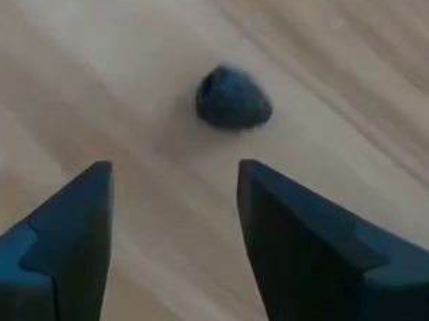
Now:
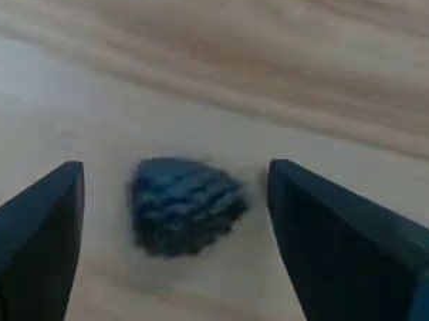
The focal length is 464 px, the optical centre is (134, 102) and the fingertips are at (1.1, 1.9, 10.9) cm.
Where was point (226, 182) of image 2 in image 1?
[260, 96]
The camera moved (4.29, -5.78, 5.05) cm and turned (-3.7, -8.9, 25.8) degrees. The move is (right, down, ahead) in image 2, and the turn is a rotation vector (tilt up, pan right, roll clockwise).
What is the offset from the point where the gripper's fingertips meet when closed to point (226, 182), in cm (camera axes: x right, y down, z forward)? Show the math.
Match in image 1: (260, 96)
Lens distortion: small
Corrected for the turn = (260, 96) rotated by (3.7, 8.9, -25.8) degrees = (317, -9)
Shift in y = -9 - 182 = -191 px
Pixels from centre = -9 - 102 = -111 px
Depth = (focal length * move down - pixels from centre * move ahead) / shift = (464 * (-5.78) - (-111) * 5.05) / (-191) = (-2681.92 - (-560.55)) / (-191) = -2121.37 / (-191) = 11.1 cm
Right of the camera = (x - centre x) * depth / focal length = (226 - 134) * 11.1 / 464 = 2.2 cm
Down from the camera = (y - centre y) * depth / focal length = (182 - 102) * 11.1 / 464 = 1.9 cm
Offset = (right, down, depth) - fingertips = (2.2, 1.9, 11.1) - (1.1, 1.9, 10.9) = (1.1, 0.0, 0.2) cm
Is that point where the fingertips would close? yes
